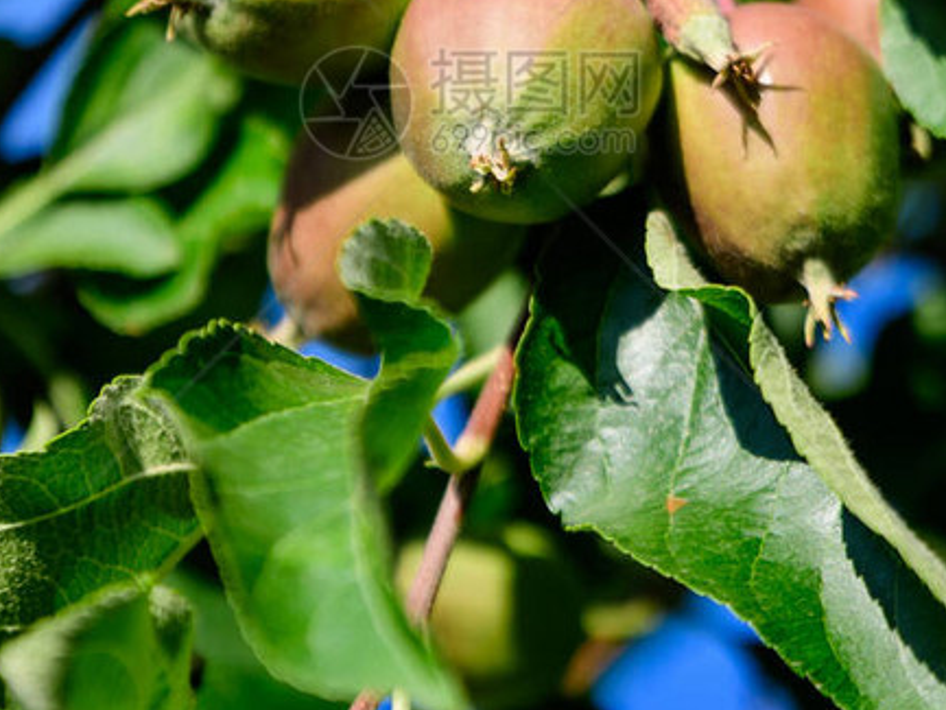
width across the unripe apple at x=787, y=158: 0.026 m
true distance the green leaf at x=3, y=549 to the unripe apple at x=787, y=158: 0.098 m
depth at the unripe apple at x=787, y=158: 0.303 m
